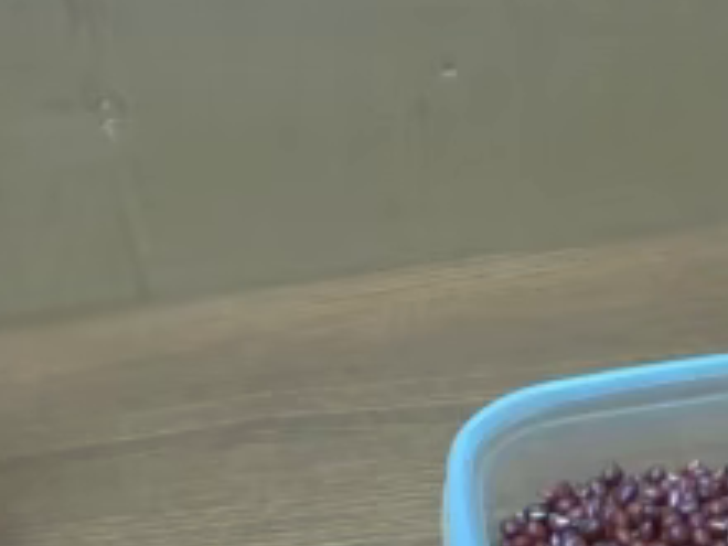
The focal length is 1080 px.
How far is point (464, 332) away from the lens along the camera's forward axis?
1.796ft

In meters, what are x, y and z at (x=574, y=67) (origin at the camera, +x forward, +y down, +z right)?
(0.585, -0.111, 0.114)

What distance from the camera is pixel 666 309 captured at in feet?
1.756

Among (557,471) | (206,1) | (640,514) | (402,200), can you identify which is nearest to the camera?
(640,514)

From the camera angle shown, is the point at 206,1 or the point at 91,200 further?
the point at 91,200

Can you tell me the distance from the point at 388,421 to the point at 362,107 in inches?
7.74

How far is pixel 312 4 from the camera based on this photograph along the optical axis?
573mm

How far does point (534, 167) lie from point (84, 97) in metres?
0.253

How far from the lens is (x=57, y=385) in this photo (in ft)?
1.860

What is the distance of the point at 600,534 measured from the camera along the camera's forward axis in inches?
12.47

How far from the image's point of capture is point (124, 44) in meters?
0.585

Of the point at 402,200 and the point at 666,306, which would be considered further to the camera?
the point at 402,200

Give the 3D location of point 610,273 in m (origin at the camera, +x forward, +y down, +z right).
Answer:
(0.582, 0.000, 0.134)

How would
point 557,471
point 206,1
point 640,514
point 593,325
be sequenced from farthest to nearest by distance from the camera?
point 206,1, point 593,325, point 557,471, point 640,514

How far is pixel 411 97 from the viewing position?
1.948ft

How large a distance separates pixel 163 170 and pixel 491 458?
1.125 ft

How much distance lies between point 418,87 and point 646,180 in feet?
0.461

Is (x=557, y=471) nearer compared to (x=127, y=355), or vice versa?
(x=557, y=471)

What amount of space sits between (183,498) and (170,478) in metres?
0.018

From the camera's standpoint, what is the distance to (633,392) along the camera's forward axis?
0.341m

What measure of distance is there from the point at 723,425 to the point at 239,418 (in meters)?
0.237

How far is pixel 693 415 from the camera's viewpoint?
1.125 ft

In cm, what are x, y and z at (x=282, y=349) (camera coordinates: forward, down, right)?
(56.2, 4.0, -4.2)
